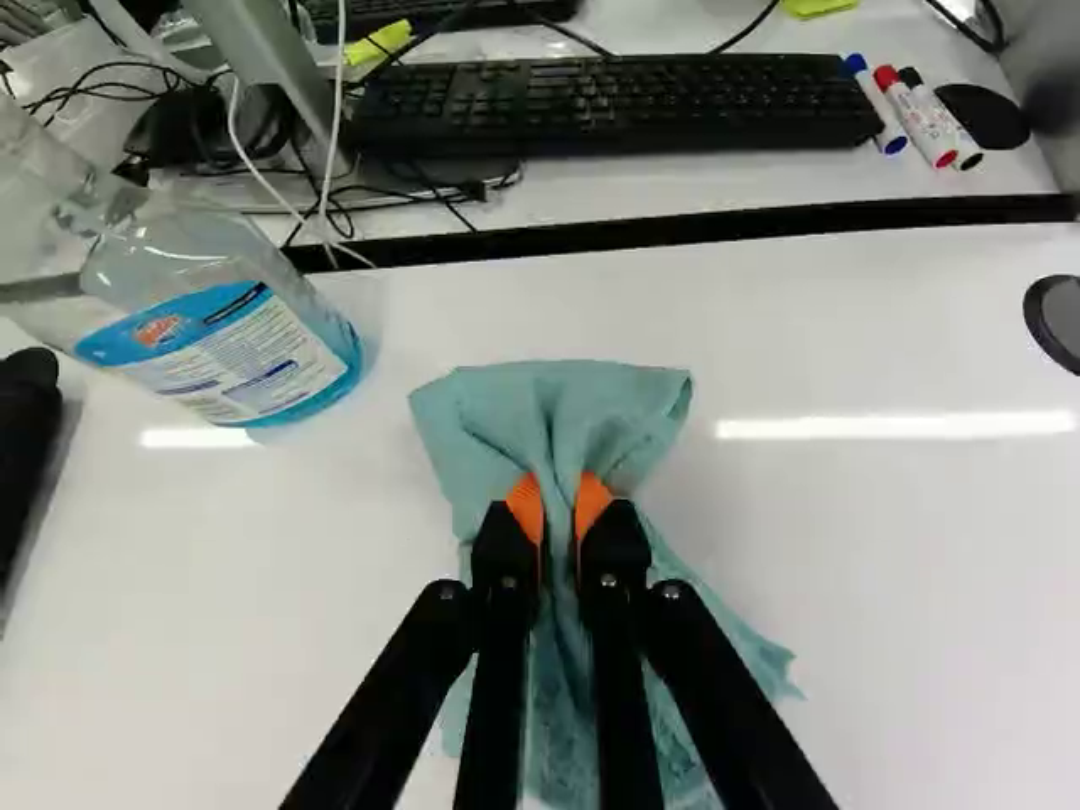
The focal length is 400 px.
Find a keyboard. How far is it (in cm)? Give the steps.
Pixel: (523, 108)
Endpoints: (354, 111), (866, 98)
Apparent size = sqrt((866 - 354)^2 + (111 - 98)^2) = 512 px
Physical size: about 43.1 cm
Depth = focal length * physical size / apparent size = 400 * 43.1 / 512 = 33.7 cm
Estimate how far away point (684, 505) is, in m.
0.242
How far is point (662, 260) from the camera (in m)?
0.311
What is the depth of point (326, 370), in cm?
26.0
